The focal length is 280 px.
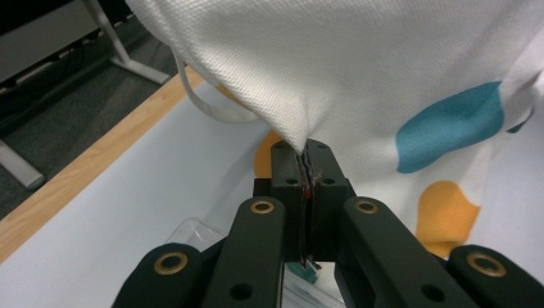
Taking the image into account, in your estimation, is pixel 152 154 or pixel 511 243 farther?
pixel 152 154

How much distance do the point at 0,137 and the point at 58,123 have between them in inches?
10.66

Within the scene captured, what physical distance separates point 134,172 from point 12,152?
4.407 feet

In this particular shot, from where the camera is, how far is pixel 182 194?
30.3cm

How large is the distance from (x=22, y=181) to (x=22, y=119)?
1.637 feet

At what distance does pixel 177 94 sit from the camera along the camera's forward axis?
1.455 ft

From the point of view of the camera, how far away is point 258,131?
0.348 meters

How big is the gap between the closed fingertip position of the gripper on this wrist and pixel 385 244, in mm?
56

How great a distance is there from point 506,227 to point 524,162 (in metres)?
0.084

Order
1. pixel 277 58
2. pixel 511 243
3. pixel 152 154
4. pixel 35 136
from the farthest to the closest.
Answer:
pixel 35 136 > pixel 152 154 > pixel 511 243 > pixel 277 58

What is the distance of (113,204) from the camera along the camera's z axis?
0.304 m

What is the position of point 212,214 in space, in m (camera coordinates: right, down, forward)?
(-0.061, 0.062, 0.284)

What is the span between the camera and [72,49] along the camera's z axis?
5.614 ft

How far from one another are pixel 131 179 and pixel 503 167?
402mm

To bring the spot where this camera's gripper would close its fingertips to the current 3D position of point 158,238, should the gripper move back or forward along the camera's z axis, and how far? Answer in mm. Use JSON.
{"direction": "forward", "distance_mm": 161}

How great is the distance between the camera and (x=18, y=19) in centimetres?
127.4

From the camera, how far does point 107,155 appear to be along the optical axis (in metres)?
0.377

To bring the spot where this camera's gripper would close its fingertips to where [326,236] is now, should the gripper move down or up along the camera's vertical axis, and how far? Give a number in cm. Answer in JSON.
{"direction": "down", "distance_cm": 1.8}

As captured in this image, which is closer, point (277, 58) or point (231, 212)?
point (277, 58)

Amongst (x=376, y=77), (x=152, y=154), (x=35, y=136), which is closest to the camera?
(x=376, y=77)

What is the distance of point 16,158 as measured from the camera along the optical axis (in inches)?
47.24

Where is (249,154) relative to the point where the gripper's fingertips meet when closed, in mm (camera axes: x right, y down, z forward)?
(-36, -7, 214)

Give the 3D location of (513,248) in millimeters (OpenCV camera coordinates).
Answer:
(205, 80, 234)

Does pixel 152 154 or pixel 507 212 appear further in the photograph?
pixel 152 154

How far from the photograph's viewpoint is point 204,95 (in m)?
0.401

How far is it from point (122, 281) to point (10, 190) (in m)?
1.290

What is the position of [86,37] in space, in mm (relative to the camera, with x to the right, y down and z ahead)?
(-1179, -740, 1755)
